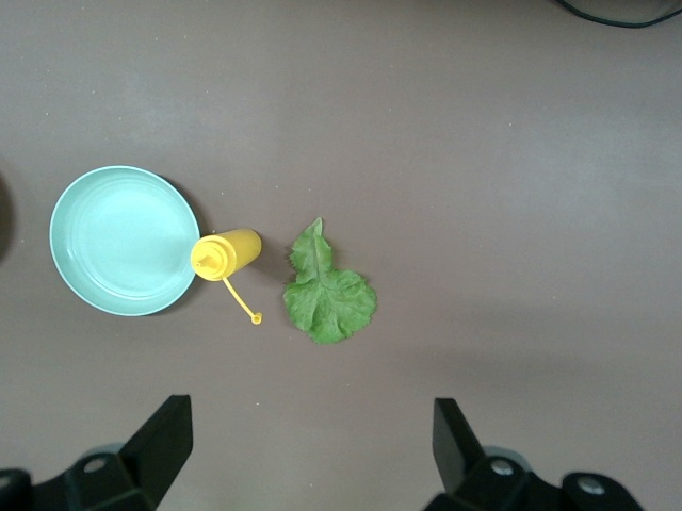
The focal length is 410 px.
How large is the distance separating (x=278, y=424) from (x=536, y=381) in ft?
1.24

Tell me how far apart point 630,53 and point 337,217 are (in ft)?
1.40

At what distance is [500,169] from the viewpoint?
1.778 feet

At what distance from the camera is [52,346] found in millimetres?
586

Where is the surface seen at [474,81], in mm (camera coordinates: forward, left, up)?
(526, -168, 226)

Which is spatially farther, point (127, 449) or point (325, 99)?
point (325, 99)

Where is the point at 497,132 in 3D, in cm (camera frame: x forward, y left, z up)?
(53.5, -20.0, 16.3)

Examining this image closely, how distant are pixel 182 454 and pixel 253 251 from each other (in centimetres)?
37.6

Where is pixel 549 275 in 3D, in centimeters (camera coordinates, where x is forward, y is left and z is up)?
(56.2, -28.2, -2.5)

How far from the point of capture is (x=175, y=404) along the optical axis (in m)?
0.14

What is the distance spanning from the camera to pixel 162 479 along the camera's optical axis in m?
0.13

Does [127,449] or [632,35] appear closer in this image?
[127,449]

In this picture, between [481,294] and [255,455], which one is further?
[255,455]

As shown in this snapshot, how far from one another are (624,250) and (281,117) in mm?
494

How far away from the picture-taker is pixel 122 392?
0.59 m

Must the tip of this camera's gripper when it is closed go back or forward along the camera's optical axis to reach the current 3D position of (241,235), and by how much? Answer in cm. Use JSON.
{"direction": "forward", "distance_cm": 32.7}

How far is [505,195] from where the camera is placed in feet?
1.79

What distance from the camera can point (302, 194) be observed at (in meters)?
0.55

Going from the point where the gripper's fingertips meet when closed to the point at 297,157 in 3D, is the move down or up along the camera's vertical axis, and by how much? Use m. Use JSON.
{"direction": "up", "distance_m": 0.192}

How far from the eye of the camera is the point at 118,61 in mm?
526

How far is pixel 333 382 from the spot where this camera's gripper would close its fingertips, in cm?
44.2

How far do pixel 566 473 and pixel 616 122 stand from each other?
503mm

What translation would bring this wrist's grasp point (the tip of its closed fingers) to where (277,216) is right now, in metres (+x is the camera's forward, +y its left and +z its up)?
(0.391, 0.078, 0.114)

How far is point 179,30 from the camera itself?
519 mm

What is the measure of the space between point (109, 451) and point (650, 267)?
660 mm
